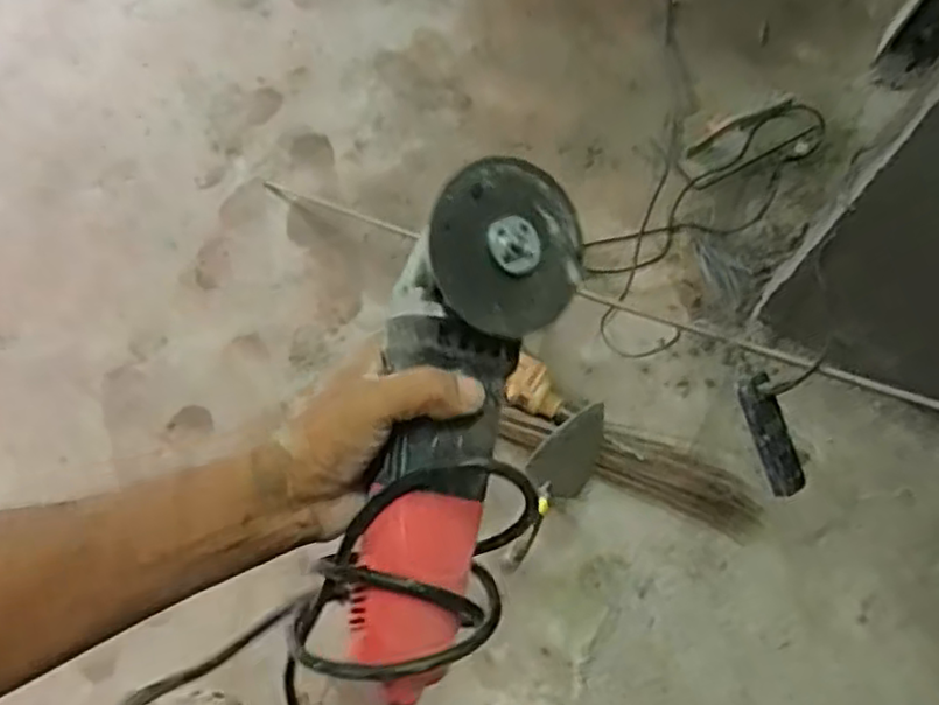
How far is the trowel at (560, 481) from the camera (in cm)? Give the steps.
Opposite edges: (602, 403), (507, 568)
Actual size ≈ 33.6 cm
Size in pixels = √((602 − 507)² + (568 − 403)²) = 190 px
Focal length ≈ 790 px
Distance = focal length × actual size / size in pixels = 790 × 33.6 / 190 = 139.7 cm
